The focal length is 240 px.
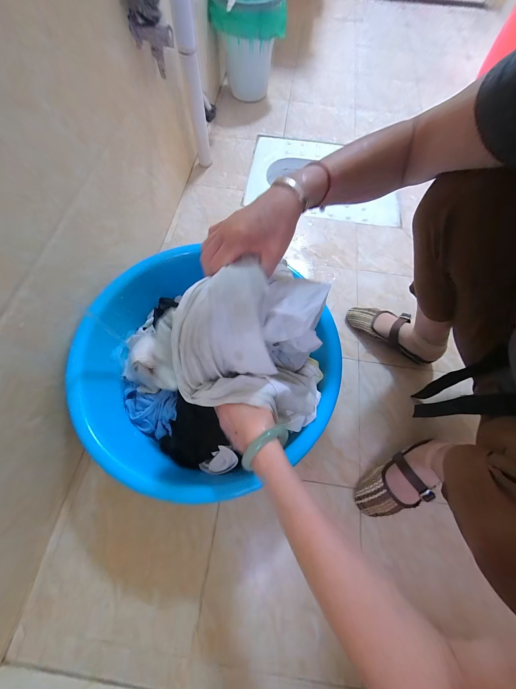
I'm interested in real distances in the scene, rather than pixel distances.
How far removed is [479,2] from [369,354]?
240.9 cm

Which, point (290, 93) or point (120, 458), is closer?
point (120, 458)

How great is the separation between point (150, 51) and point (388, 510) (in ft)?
3.56

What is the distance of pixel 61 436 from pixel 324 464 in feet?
1.75

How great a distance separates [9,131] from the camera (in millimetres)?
305

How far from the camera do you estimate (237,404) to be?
12.36 inches

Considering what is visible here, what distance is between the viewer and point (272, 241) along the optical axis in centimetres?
27.0

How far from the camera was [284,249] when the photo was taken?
0.919 feet

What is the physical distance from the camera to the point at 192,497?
1.157ft

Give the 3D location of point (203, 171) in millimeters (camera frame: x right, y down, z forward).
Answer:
(-203, -638, 872)

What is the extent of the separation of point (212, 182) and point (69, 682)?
1.22 meters

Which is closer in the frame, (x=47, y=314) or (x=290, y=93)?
(x=47, y=314)

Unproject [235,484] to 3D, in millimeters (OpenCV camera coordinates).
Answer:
(-35, 217, 367)

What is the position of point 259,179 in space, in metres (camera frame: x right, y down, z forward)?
(0.005, -0.611, 0.875)

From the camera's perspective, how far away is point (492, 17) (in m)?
1.35

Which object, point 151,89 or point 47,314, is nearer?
point 47,314

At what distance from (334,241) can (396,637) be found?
2.807 ft

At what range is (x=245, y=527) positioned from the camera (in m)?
0.47

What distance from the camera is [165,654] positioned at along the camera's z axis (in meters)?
0.40

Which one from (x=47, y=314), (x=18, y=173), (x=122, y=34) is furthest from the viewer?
(x=122, y=34)

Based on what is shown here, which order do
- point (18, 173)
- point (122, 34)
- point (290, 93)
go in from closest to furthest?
point (18, 173) → point (122, 34) → point (290, 93)

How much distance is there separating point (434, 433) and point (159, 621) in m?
0.66

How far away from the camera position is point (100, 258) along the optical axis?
48.6 centimetres
